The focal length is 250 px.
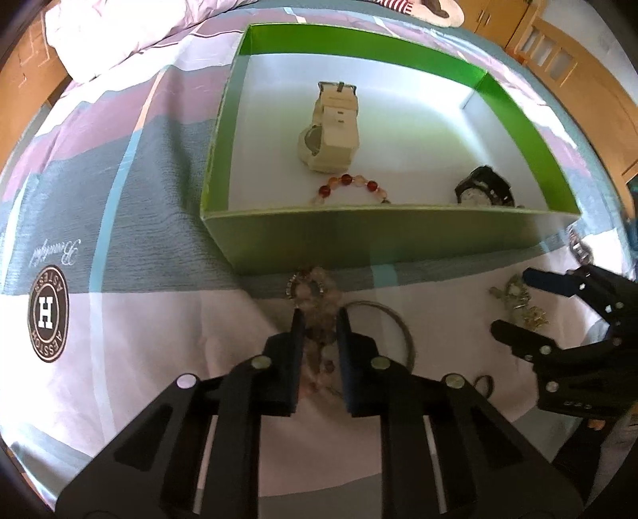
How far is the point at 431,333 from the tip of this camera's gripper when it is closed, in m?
0.074

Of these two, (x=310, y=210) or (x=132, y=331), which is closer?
(x=310, y=210)

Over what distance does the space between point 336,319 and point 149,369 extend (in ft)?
0.378

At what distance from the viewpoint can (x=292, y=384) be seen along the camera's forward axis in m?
0.071

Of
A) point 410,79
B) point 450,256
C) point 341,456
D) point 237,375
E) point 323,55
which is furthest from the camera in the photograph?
point 410,79

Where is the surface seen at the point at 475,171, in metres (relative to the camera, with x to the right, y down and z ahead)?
(0.128, -0.068, 0.163)

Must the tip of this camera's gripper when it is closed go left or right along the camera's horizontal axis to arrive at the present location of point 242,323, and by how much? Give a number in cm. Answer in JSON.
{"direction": "left", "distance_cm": 4.1}

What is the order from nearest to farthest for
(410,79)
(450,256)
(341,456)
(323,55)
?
(341,456)
(450,256)
(323,55)
(410,79)

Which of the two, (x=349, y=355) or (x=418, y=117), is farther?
(x=418, y=117)

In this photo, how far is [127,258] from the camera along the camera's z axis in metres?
0.128

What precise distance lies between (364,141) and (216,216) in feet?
0.518

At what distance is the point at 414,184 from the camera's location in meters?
0.177

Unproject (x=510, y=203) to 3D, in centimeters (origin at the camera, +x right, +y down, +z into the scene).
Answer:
(17.6, -4.7, 17.1)

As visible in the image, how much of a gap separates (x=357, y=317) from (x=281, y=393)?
7.8 cm

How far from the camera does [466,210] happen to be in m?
0.087

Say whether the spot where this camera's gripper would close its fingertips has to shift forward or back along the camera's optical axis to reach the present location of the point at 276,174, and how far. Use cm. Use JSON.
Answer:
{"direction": "forward", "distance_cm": 3.2}

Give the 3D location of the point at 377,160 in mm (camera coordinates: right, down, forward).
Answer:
(46, -74, 181)

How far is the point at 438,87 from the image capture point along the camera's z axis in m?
0.213

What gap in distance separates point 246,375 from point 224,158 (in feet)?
0.297

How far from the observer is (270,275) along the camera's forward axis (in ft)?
0.455

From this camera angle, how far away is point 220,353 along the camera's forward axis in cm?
11.9

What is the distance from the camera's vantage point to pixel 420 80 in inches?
8.10

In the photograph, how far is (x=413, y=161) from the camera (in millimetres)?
187

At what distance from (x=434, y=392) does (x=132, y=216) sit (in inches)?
7.94

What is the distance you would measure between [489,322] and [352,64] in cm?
26.1

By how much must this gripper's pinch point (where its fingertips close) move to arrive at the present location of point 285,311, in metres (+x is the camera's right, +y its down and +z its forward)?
(-0.018, -0.003, 0.002)
